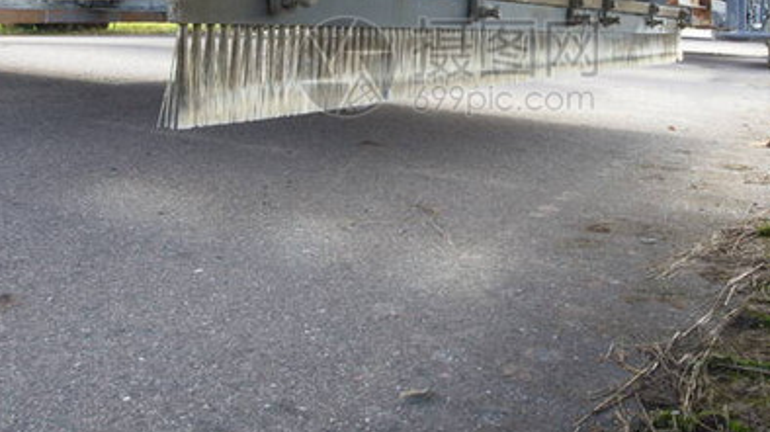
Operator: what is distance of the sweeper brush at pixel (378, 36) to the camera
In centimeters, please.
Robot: The depth is 316.1 centimeters.
